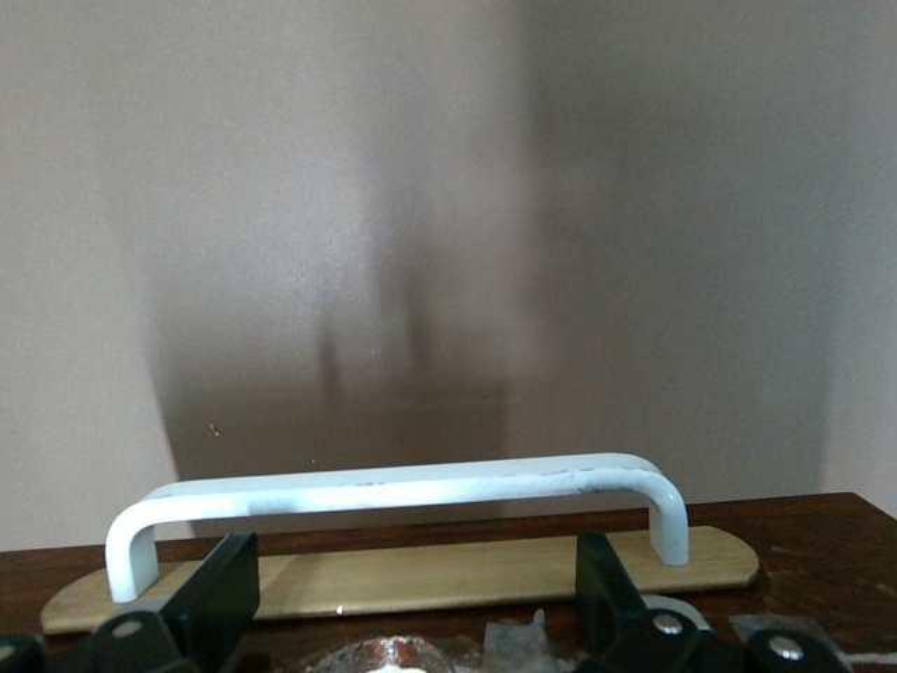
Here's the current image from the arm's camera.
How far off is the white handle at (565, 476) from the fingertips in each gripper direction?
Right by 4.1 centimeters / up by 2.7 centimeters / back by 1.3 centimeters.
